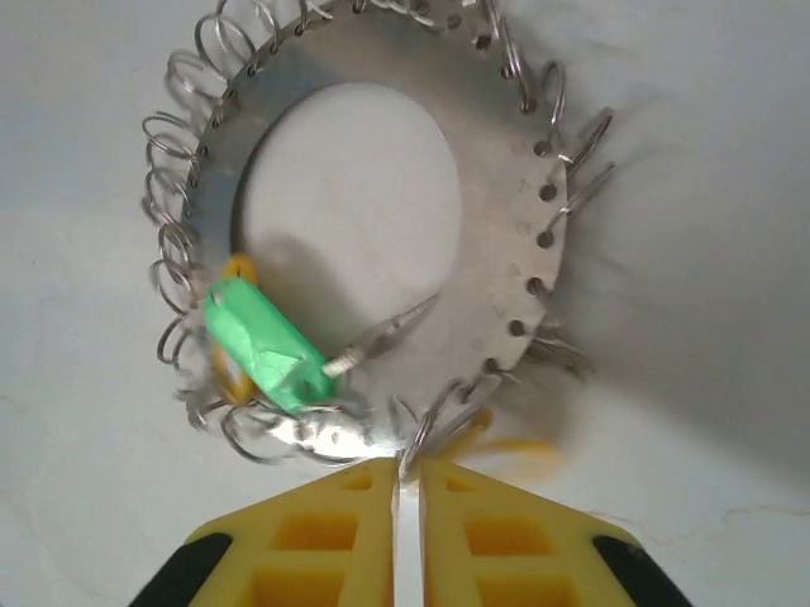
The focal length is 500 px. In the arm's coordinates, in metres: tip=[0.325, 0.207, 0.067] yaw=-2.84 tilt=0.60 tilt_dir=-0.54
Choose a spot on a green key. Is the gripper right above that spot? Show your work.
Green key: pixel (260, 343)
Going straight down, the gripper lands at: (476, 425)
Error right in the image ≈ -0.062 m
Error up in the image ≈ 0.019 m
Image right, in the arm's axes = (cos(yaw), sin(yaw)) = (cos(-2.84), sin(-2.84)) = (-0.955, -0.297)
Image up, in the arm's axes = (-sin(yaw), cos(yaw)) = (0.297, -0.955)
Move = error right × image right + error up × image up = -0.062 × (-0.955, -0.297) + 0.019 × (0.297, -0.955) = (0.065, 0.000) m
Target = tip + move = (0.325, 0.207) + (0.065, 0.000) = (0.390, 0.207) m
Length of the move = √(0.065² + 0.000²) = 0.065 m
Lined up (within 0.02 m)? 0.065 ≥ 0.02, so no
